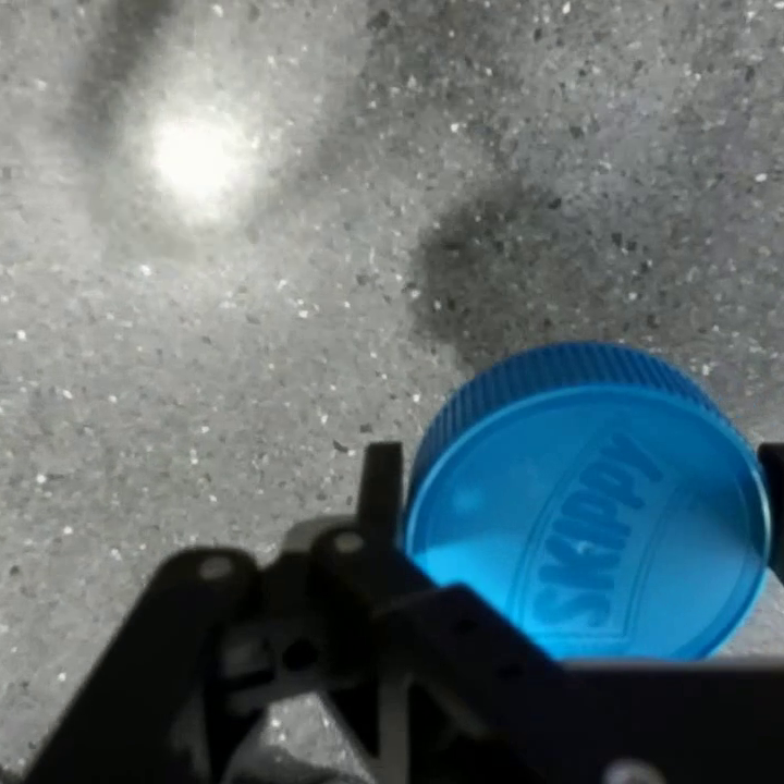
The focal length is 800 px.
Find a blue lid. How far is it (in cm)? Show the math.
Location: (587, 524)
Endpoints: (445, 406), (754, 601)
Apparent size = √((754 - 445)² + (601 - 406)²) = 365 px
True size ≈ 7.0 cm
Depth = focal length × true size / apparent size = 800 × 7.0 / 365 = 15.3 cm
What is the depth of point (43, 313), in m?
0.211
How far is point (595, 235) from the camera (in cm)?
20.4
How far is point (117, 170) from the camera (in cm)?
19.6
